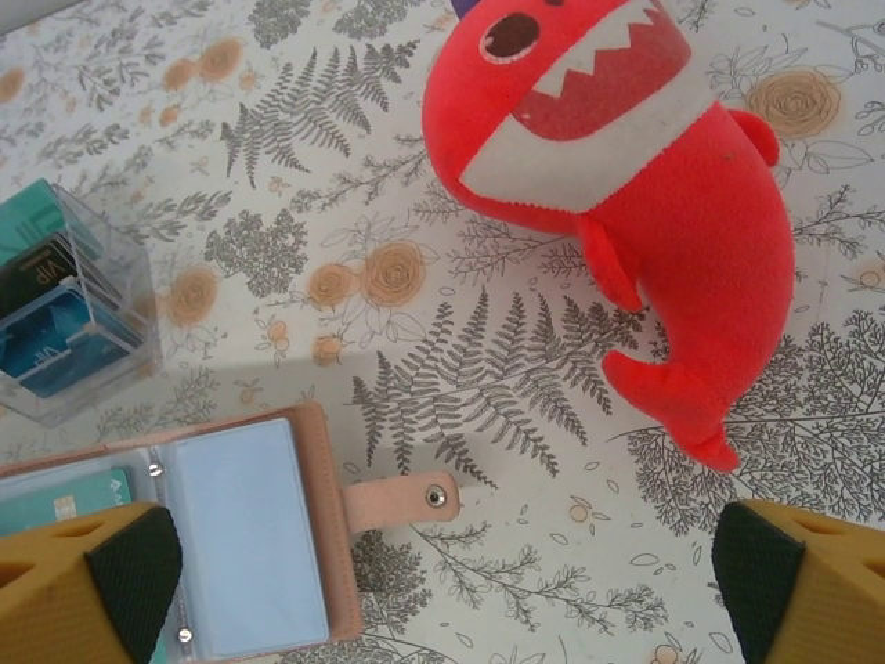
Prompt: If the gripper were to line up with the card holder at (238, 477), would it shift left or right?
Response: Pretty sure it's left.

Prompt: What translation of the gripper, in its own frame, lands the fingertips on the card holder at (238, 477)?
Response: Go 90 millimeters left, 89 millimeters down and 114 millimeters forward.

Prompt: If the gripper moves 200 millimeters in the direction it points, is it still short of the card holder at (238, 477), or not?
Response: no

